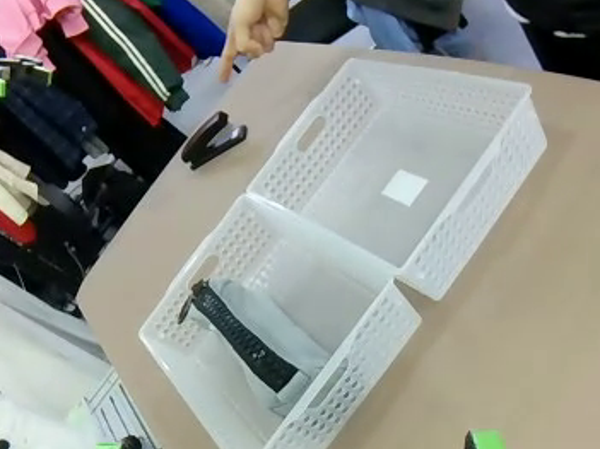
Question: How far apart, point to point, are the pouch at (245, 332) and pixel (435, 239)?
Answer: Straight-line distance, the pouch at (245, 332) to pixel (435, 239): 18.7 centimetres.

Question: Find the difference in distance from the camera, pixel (272, 5) versus the pouch at (245, 332).
Answer: Relative to the camera, pixel (272, 5) is deeper than the pouch at (245, 332) by 18.6 centimetres.

Question: Can you estimate how far pixel (551, 301) is from pixel (272, 5)?
Answer: Taking depth into account, pixel (272, 5) and pixel (551, 301) are 48.5 centimetres apart.

Question: Could you estimate how much farther pixel (194, 362) is from the camera than pixel (315, 437)?
Answer: The extra depth of pixel (194, 362) over pixel (315, 437) is 18.8 centimetres.

Question: How far is pixel (329, 139) from me, looking through this camera?
Answer: As far as I can tell, pixel (329, 139) is 76.2 centimetres from the camera.

Question: How far away from the viewer does pixel (435, 239) sit?
Answer: The z-distance from the camera to pixel (435, 239) is 51.6 centimetres.

Question: What is the direct line distance between pixel (356, 347) and pixel (329, 139)?
Answer: As the crow flies, pixel (356, 347) to pixel (329, 139) is 32.6 centimetres.

